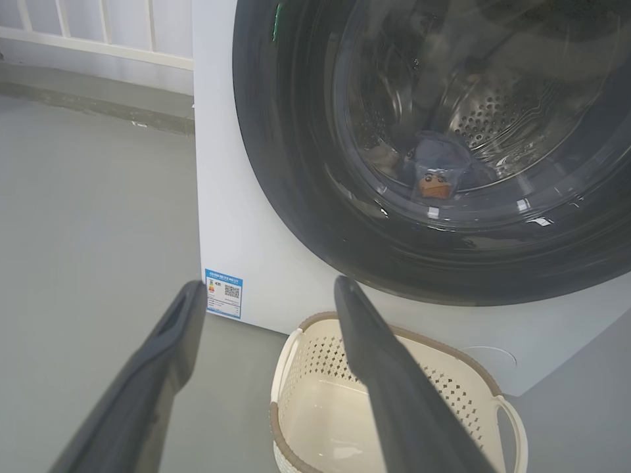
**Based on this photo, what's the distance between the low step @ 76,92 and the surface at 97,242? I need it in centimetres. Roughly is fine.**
Approximately 65 centimetres

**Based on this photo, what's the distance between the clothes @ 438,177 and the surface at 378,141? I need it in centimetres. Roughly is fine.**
Approximately 10 centimetres

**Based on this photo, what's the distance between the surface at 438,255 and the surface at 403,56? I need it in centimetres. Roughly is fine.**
Approximately 22 centimetres

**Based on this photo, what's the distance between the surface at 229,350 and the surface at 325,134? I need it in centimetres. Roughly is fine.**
Approximately 41 centimetres

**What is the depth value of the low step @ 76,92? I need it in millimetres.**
Approximately 960 millimetres

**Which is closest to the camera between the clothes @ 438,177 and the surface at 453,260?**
The surface at 453,260

